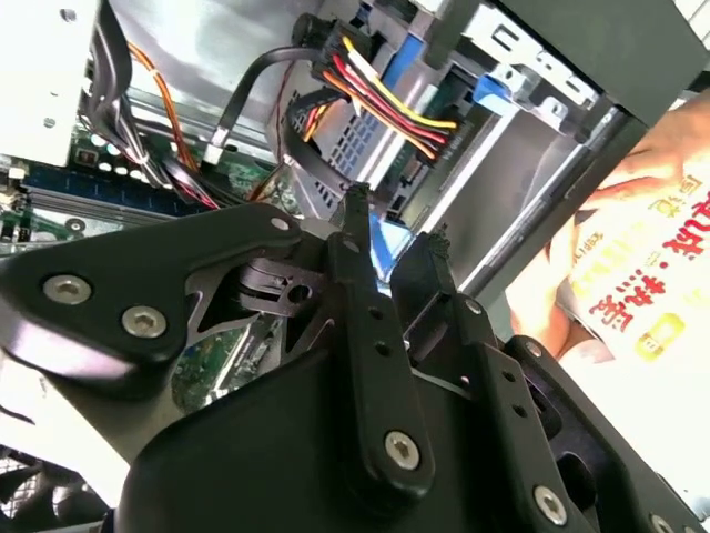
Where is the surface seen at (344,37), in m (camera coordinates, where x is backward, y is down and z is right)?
(-0.168, -0.087, -0.003)

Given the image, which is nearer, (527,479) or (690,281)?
(527,479)

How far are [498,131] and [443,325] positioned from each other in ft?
0.38

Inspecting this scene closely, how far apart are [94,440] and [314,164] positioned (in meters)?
0.12

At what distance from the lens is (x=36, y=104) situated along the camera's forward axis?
11.9 cm

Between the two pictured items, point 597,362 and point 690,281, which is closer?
point 690,281

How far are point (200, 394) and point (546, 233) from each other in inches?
11.74

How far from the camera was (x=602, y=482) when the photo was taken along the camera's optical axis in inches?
3.37

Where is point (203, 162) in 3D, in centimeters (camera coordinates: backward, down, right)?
(-25.8, -6.0, -8.8)

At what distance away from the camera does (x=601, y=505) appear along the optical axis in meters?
0.08

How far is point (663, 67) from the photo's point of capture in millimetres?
182

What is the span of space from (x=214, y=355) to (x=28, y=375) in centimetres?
30.9

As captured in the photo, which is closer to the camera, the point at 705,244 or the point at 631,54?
the point at 631,54

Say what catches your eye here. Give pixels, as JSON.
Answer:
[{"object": "wires", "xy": [383, 100]}]

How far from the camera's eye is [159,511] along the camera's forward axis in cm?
5.0

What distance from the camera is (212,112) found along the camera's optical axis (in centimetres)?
29.6

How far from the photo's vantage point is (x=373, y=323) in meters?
0.09

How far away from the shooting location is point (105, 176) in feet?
0.90
